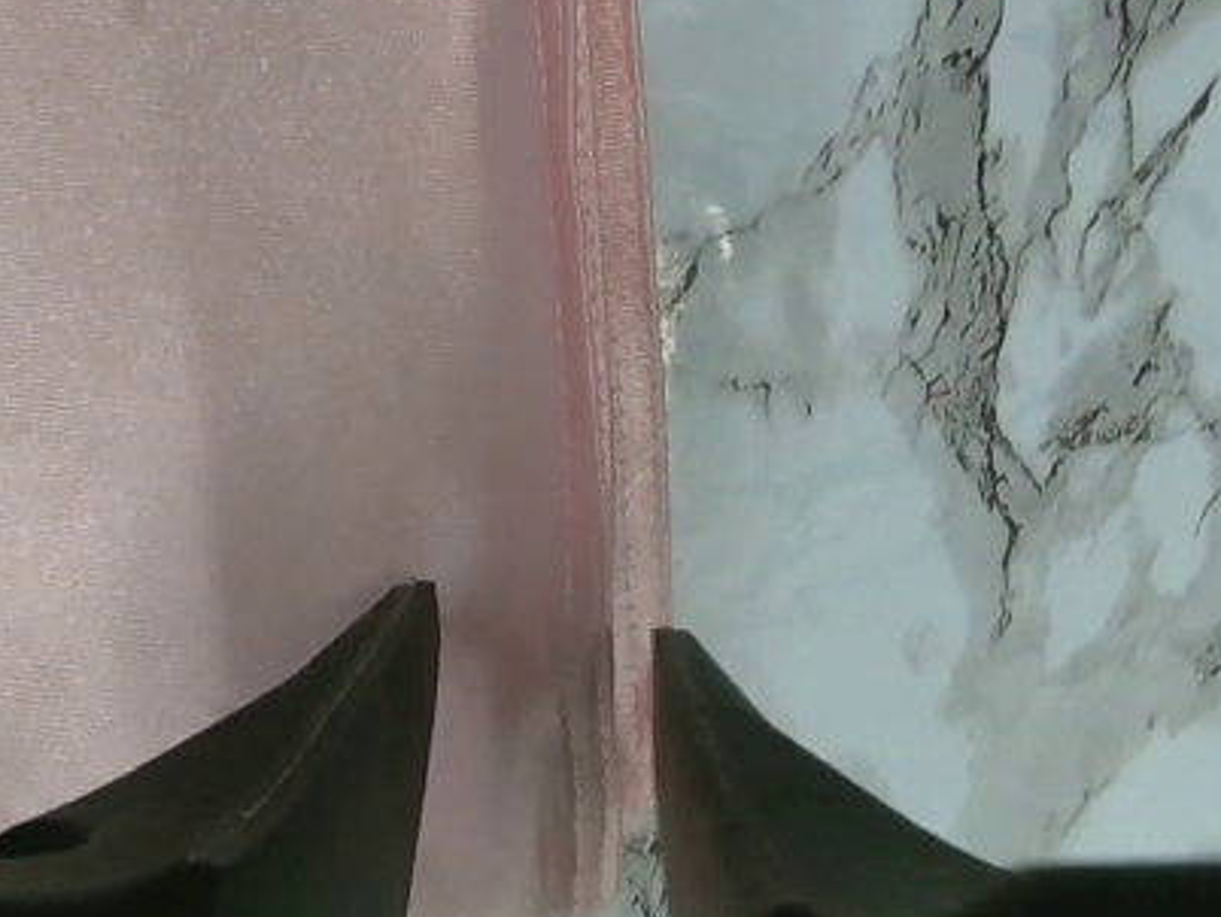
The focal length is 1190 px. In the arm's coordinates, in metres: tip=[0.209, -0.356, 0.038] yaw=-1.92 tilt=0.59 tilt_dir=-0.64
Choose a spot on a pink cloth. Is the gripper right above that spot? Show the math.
Pink cloth: pixel (126, 201)
Spot straight below the gripper: (513, 606)
Gap right in the image ~ -0.045 m
Gap up in the image ~ 0.055 m
Image right, in the arm's axes = (cos(yaw), sin(yaw)) = (cos(-1.92), sin(-1.92)) = (-0.342, -0.940)
Image up, in the arm's axes = (-sin(yaw), cos(yaw)) = (0.940, -0.342)
Move = gap right * image right + gap up * image up = -0.045 * (-0.342, -0.940) + 0.055 * (0.940, -0.342) = (0.067, 0.023) m
Target = tip + move = (0.209, -0.356) + (0.067, 0.023) = (0.276, -0.333) m
Length of the move = sqrt(0.067**2 + 0.023**2) = 0.071 m
Lined up (within 0.02 m)? 0.071 >= 0.02, so no
